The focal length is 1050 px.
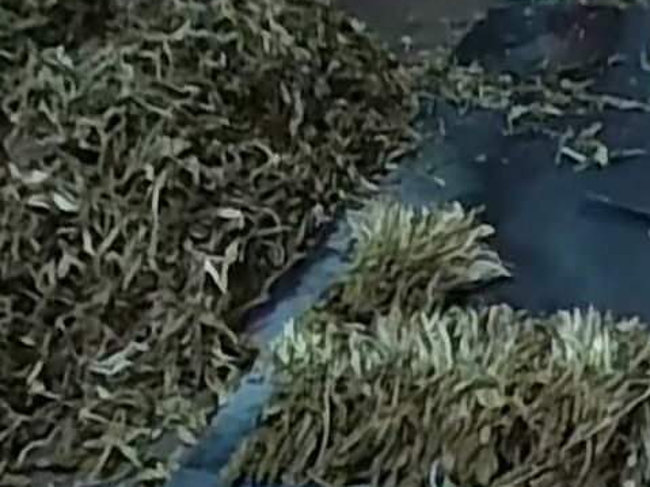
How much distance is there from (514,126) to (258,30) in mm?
222

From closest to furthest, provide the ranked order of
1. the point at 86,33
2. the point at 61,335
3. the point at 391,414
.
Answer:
1. the point at 391,414
2. the point at 61,335
3. the point at 86,33

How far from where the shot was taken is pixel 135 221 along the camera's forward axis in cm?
66.8

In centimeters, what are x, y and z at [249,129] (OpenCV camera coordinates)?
(-5.4, -8.1, 75.3)

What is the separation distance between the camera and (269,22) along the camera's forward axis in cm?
80.9

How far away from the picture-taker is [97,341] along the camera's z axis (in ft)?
2.147

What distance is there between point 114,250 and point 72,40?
0.607ft

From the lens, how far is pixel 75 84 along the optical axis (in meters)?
0.704

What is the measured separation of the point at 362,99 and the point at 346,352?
29.0 cm

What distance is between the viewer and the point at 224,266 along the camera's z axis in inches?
26.23

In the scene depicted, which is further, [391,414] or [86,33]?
[86,33]

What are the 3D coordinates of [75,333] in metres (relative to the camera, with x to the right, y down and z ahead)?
(-0.153, 0.055, 0.657)

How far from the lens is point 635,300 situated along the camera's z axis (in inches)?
25.76

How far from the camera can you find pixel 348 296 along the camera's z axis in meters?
0.658

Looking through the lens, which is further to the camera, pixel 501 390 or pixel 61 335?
pixel 61 335

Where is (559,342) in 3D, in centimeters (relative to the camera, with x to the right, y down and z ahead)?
(12.7, 5.4, 56.8)

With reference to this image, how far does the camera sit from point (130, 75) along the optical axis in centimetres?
71.2

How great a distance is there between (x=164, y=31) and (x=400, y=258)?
26.3cm

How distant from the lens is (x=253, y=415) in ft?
1.944

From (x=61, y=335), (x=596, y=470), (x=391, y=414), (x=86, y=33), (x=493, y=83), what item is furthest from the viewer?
(x=493, y=83)

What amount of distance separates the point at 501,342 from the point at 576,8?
1.990ft

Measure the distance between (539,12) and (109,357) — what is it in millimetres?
640
